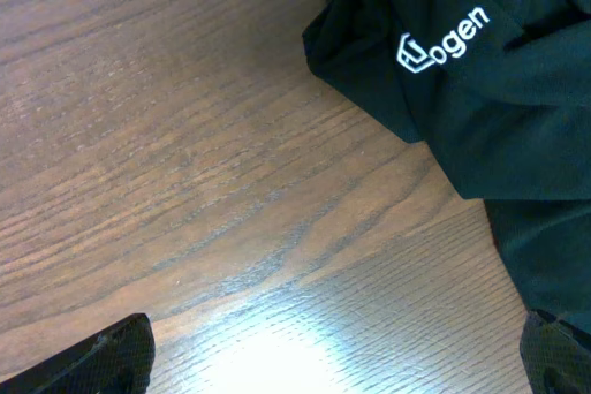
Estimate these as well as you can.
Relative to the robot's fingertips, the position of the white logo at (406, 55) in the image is higher.
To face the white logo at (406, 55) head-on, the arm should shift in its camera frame up.
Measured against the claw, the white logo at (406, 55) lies right.
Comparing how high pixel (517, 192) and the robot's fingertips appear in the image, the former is higher.
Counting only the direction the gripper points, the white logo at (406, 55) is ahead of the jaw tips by 14.5cm.
